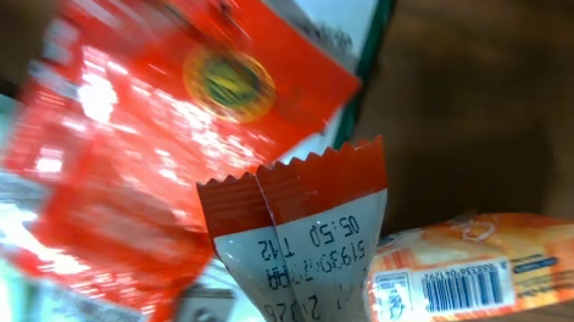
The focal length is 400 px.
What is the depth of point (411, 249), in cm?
13.5
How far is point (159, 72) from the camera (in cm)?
13.0
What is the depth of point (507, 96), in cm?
17.1
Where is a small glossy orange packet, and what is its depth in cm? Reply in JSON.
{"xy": [494, 265], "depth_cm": 12.9}
